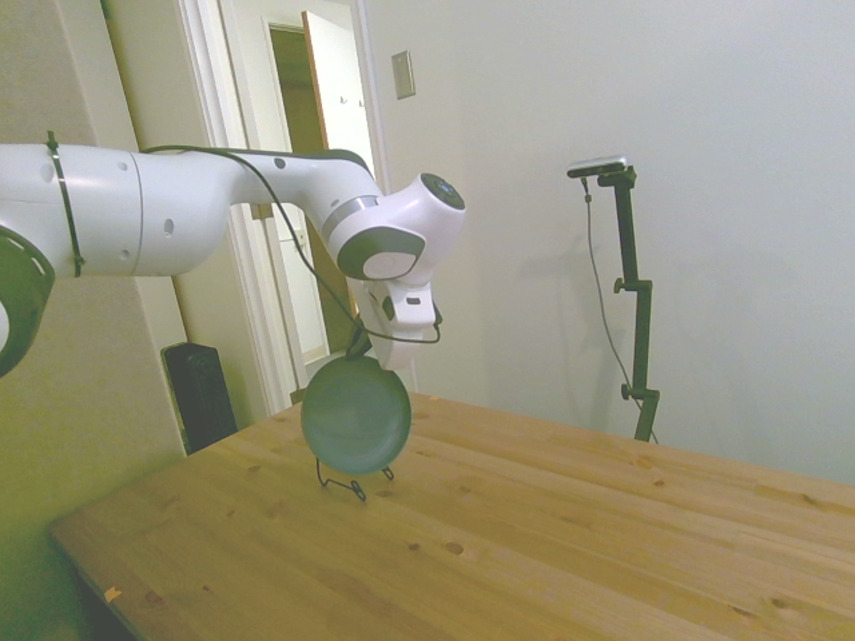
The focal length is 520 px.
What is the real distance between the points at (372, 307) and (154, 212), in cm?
37.8
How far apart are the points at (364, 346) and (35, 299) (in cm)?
50.3
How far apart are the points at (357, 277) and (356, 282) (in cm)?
19.7
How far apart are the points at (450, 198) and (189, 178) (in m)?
0.297
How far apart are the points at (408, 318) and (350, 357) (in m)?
0.193
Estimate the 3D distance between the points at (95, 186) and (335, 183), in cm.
27.1
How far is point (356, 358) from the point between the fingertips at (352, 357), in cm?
1.3
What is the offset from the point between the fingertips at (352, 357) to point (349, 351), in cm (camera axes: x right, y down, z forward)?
-0.2, -1.0, -1.5
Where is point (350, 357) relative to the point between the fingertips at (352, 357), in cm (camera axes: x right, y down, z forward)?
0.1, -0.1, -1.9
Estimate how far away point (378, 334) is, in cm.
75.6
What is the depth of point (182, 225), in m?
0.448
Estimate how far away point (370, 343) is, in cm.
82.6
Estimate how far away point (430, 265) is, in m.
0.690
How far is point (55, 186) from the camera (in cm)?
38.9
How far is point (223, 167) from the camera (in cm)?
52.0
